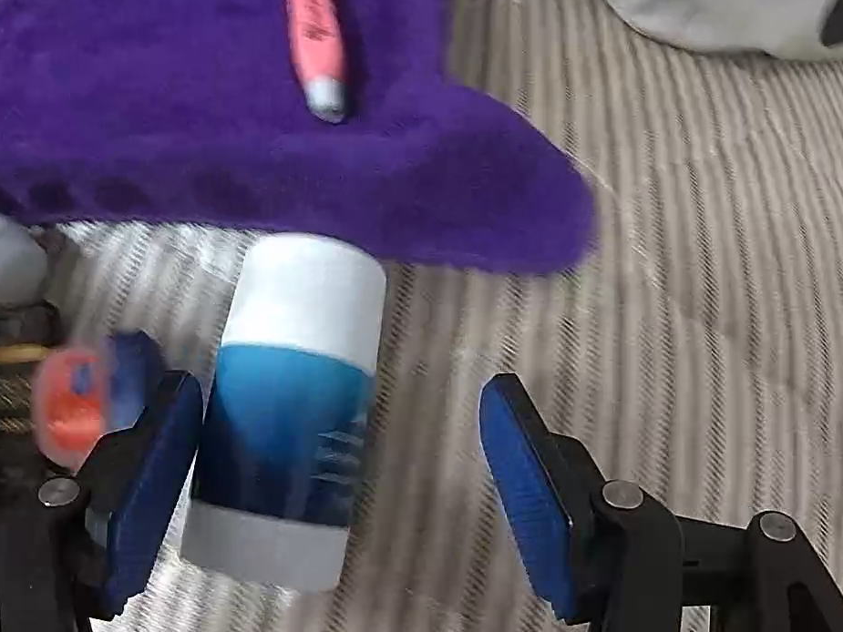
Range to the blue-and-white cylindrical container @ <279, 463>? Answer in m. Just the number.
0.102
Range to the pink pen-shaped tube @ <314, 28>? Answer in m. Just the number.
0.187
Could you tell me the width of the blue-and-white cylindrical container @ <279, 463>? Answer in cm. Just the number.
3.3
